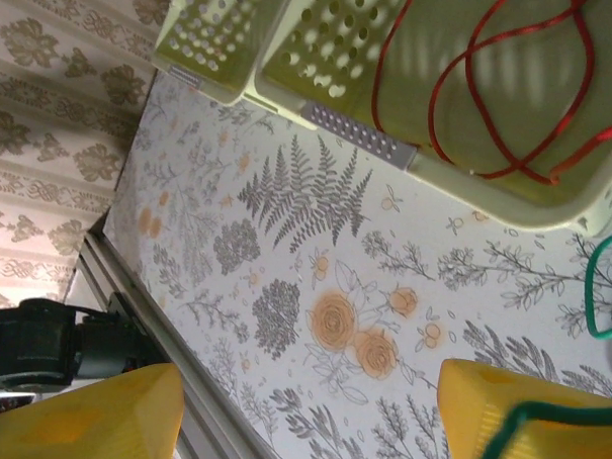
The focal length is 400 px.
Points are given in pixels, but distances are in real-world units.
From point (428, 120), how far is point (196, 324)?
0.291m

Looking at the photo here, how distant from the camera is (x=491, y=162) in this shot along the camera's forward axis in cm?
21.8

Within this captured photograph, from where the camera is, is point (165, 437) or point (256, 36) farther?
point (256, 36)

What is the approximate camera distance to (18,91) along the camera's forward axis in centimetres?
58.1

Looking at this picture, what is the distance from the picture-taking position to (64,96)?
619 millimetres

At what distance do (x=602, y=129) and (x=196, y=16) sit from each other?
0.379 m

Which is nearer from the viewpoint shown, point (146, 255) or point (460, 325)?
point (460, 325)

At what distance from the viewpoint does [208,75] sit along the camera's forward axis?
17.01 inches

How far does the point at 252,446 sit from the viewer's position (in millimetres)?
309

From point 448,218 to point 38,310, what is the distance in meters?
0.393

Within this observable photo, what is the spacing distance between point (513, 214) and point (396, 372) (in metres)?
0.142

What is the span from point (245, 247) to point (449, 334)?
0.204 metres

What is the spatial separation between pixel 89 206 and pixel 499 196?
720 mm

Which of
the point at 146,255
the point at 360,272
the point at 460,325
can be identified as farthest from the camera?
the point at 146,255

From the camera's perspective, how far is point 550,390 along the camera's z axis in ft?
0.238

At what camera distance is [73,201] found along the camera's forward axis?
677 millimetres

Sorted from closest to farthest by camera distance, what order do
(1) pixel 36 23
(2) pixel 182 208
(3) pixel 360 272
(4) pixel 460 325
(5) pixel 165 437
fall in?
1. (5) pixel 165 437
2. (4) pixel 460 325
3. (3) pixel 360 272
4. (2) pixel 182 208
5. (1) pixel 36 23

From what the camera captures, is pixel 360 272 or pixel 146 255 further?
pixel 146 255

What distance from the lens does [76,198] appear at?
2.225 ft

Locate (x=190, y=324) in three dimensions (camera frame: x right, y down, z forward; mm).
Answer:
(-119, 97, 405)

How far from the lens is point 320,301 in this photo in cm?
29.0

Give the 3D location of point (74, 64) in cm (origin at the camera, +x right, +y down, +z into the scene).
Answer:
(-36.3, -25.9, 61.3)

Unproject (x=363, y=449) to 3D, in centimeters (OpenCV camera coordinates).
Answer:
(3.6, 13.6, 24.1)
